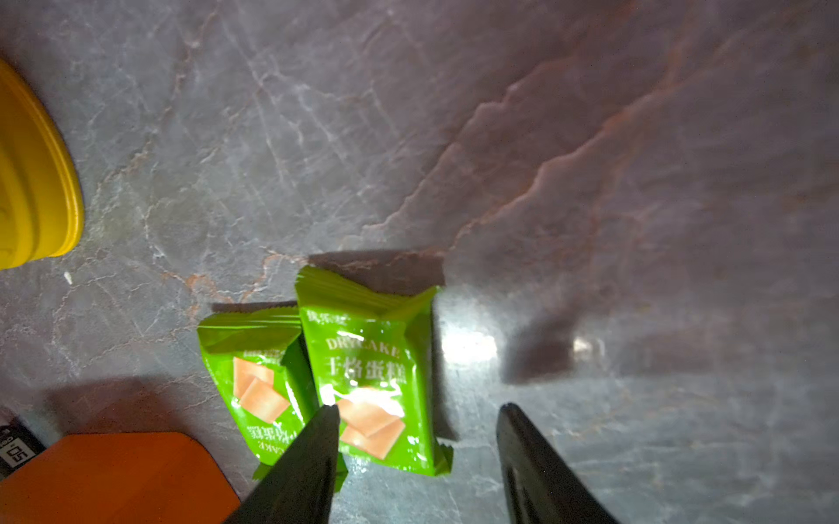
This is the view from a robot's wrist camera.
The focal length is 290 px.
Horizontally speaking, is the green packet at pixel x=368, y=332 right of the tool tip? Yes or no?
no

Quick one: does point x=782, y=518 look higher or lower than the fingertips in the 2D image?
In the 2D image, point x=782, y=518 appears lower than the fingertips.

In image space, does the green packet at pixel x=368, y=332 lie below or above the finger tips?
The green packet at pixel x=368, y=332 appears above the finger tips in the photo.

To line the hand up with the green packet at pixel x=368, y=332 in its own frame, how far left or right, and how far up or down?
It's 0.015 m to the left and 0.025 m up.

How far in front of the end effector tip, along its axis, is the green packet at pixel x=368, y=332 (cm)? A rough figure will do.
Something like 1 centimetre.

